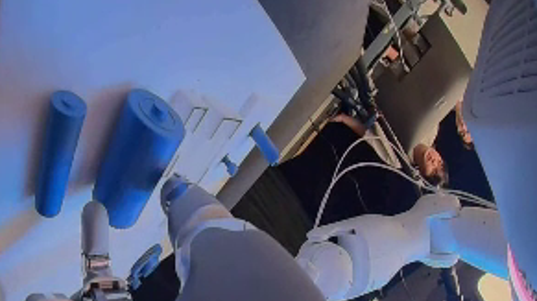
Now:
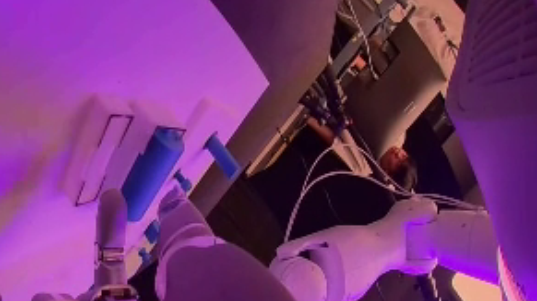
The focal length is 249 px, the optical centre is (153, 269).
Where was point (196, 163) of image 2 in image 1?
[240, 149]
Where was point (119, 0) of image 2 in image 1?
[207, 18]
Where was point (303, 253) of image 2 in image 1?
[332, 239]
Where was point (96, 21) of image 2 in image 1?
[191, 33]
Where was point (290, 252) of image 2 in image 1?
[320, 236]
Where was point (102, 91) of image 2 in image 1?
[185, 87]
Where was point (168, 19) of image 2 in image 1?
[237, 31]
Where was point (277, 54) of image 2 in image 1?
[315, 52]
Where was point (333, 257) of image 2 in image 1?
[360, 244]
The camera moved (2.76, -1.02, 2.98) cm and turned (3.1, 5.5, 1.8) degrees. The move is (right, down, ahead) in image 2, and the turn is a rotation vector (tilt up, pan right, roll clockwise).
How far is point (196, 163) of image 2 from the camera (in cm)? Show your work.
Same point in image 1: (240, 149)
Lens distortion: too large to triangulate
Depth ≈ 27.4 cm
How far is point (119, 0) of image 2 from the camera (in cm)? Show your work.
Same point in image 1: (207, 18)
Lens distortion: too large to triangulate
Depth ≈ 7.6 cm
